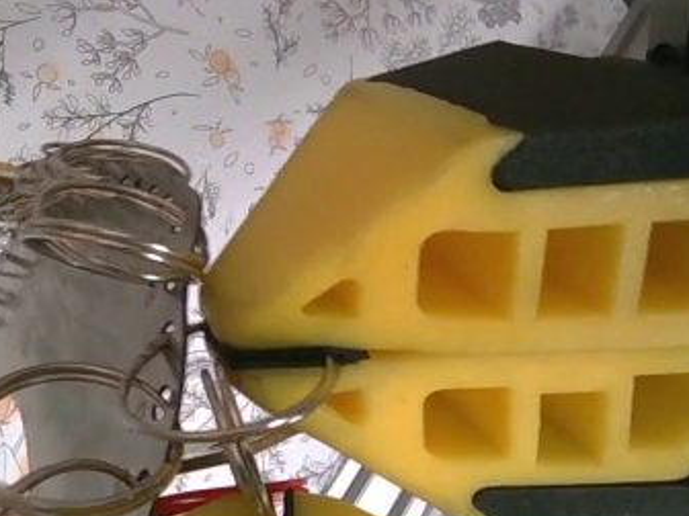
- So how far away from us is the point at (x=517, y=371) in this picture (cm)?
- Roughly 9.3 cm from the viewpoint.
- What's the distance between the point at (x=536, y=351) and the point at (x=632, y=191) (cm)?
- I'd say 2.0 cm.
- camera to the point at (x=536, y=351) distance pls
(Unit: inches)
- Somewhere near 3.6 in.
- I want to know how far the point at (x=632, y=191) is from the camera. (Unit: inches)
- 3.3 in, roughly.
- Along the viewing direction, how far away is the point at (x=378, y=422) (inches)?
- I'd estimate 3.7 in.
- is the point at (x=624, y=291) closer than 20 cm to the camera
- Yes
